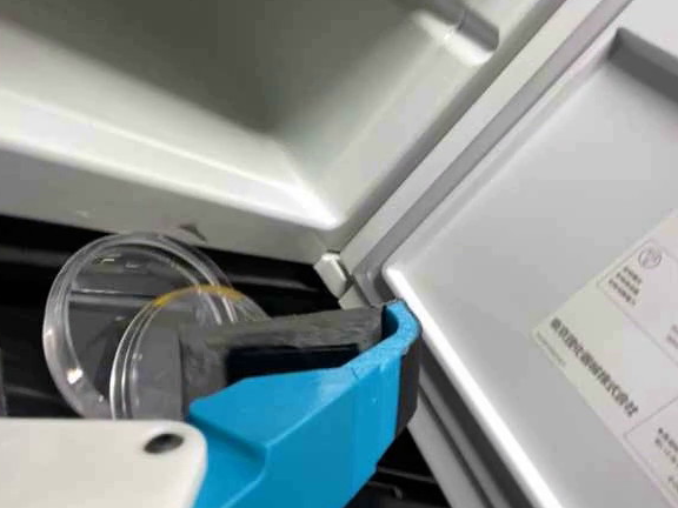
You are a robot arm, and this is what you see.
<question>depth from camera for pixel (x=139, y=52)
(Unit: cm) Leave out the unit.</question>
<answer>35.9</answer>
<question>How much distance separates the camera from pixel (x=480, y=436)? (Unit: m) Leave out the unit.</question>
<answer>0.259</answer>
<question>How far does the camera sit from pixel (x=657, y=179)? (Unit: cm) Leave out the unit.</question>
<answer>23.5</answer>
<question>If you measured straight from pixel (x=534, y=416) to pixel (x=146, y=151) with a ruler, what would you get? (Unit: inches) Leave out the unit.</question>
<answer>8.9</answer>
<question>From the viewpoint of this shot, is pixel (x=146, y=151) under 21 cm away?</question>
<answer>no</answer>
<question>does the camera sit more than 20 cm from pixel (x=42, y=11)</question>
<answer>yes</answer>
